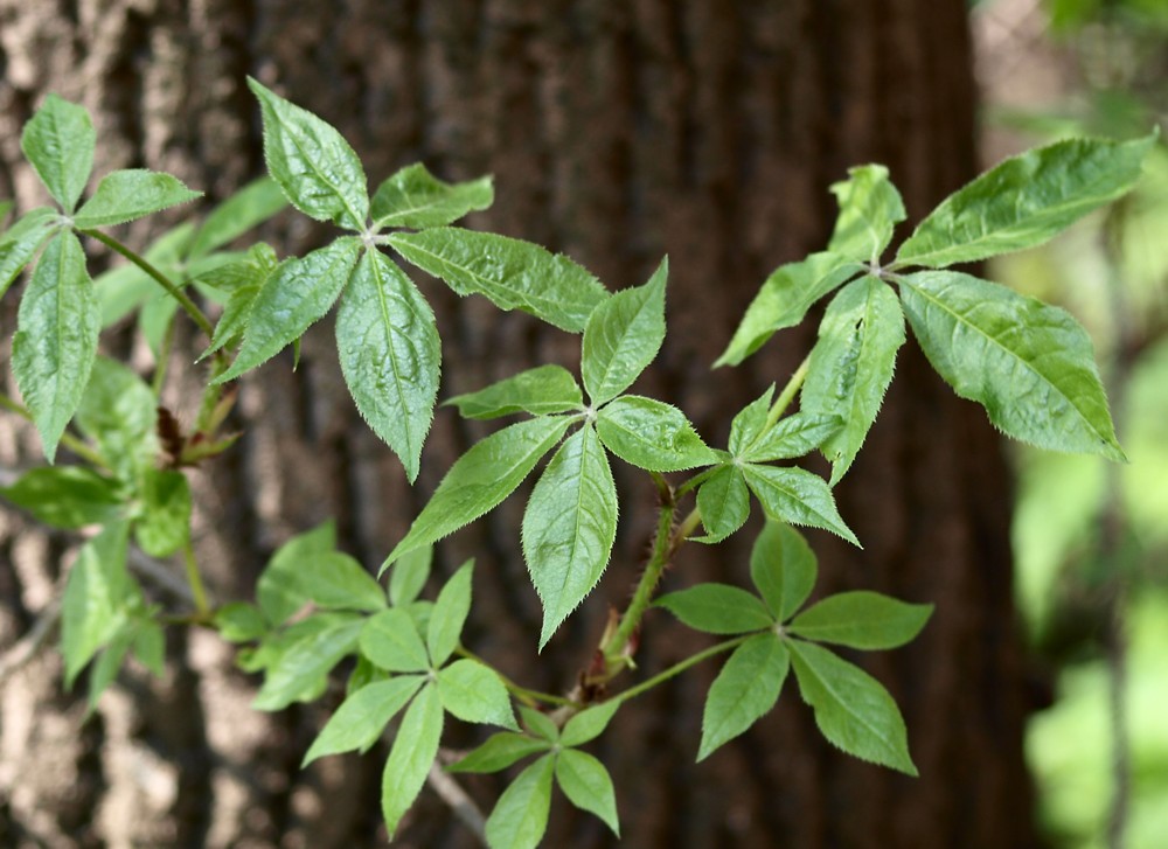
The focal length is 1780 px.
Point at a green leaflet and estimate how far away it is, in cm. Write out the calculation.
Pixel: (1024, 201)
Endpoints: (896, 259), (1155, 138)
Span in pixels = sqrt((1155 - 896)^2 + (259 - 138)^2) = 286 px
Real span: about 6.9 cm
Depth = focal length * real span / span in pixels = 1780 * 6.9 / 286 = 42.9 cm
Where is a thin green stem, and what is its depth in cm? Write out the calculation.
Pixel: (642, 590)
Endpoints: (611, 667), (675, 505)
Span in pixels = sqrt((675 - 611)^2 + (667 - 505)^2) = 174 px
Real span: about 4.6 cm
Depth = focal length * real span / span in pixels = 1780 * 4.6 / 174 = 47.1 cm
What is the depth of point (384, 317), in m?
0.415
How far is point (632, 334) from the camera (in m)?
0.423
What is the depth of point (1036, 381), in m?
0.413
